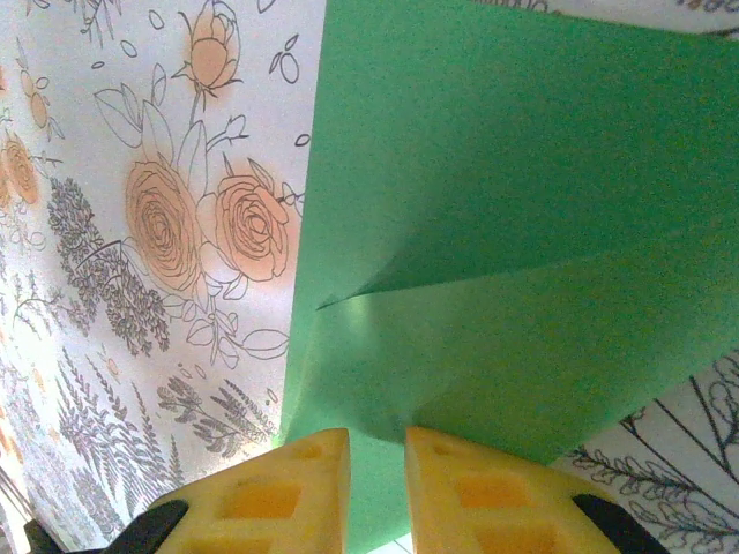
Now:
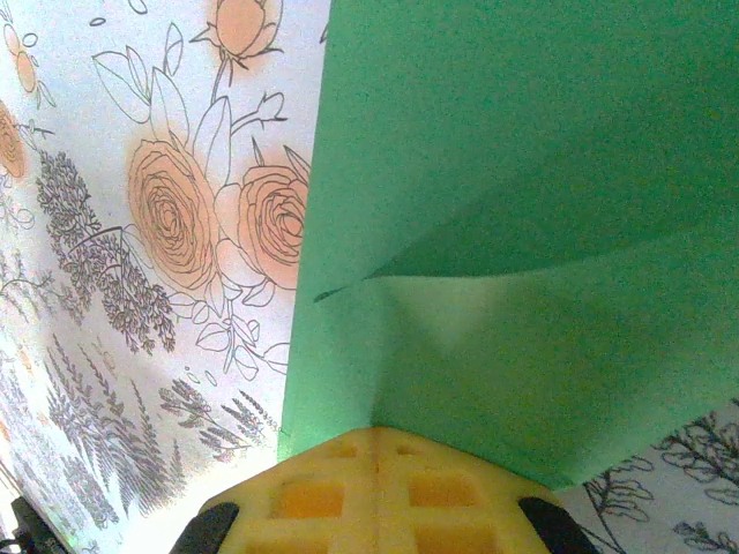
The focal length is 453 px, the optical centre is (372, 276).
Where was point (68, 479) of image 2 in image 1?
[78, 493]
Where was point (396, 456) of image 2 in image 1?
moved
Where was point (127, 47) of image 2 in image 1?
[122, 85]
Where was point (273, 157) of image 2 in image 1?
[240, 168]
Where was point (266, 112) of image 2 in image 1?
[232, 131]
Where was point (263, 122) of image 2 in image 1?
[231, 140]
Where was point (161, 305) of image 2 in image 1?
[156, 308]
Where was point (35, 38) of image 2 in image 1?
[46, 81]
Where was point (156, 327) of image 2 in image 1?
[152, 329]
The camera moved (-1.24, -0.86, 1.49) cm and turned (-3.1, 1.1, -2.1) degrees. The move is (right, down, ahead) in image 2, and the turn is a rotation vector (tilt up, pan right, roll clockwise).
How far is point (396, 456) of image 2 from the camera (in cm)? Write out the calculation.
In image 1: it moved, so can't triangulate
Depth by eye: about 7.6 cm
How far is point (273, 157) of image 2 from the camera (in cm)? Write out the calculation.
In image 1: (240, 168)
Lens distortion: small
With the camera's turn undone = (240, 168) rotated by (3.1, -1.1, 2.1) degrees = (233, 136)
Disparity in x = 233 - 273 = -40 px
Pixels from centre = 233 - 372 = -139 px
Depth = (focal length * move right - pixels from centre * move ahead) / disparity = (453 * (-1.24) - (-139) * 1.49) / (-40) = (-561.72 - (-207.11)) / (-40) = -354.61 / (-40) = 8.9 cm
